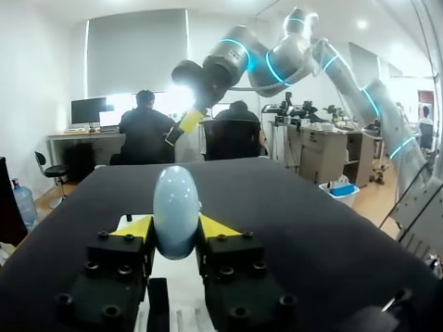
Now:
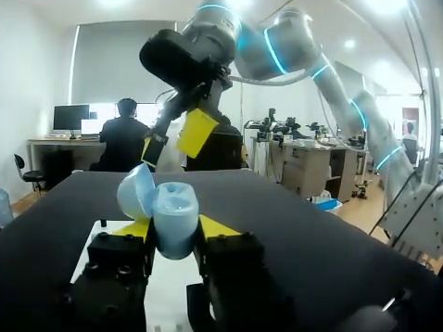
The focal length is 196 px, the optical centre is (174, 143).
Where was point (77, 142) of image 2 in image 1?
[96, 134]
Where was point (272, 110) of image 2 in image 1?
[289, 94]
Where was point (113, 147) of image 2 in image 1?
[133, 138]
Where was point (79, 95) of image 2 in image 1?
[95, 88]
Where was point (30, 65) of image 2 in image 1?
[43, 64]
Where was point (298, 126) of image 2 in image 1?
[315, 110]
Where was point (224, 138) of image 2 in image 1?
[242, 124]
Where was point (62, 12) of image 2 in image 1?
[70, 9]
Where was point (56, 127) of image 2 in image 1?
[74, 121]
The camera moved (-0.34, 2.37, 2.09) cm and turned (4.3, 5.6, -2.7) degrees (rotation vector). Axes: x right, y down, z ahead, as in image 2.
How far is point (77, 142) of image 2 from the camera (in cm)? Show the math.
Same point in image 1: (96, 134)
Lens distortion: too large to triangulate
Depth by eye: about 189.9 cm
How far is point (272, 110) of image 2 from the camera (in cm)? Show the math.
Same point in image 1: (289, 94)
Lens distortion: too large to triangulate
Depth by eye: about 203.0 cm
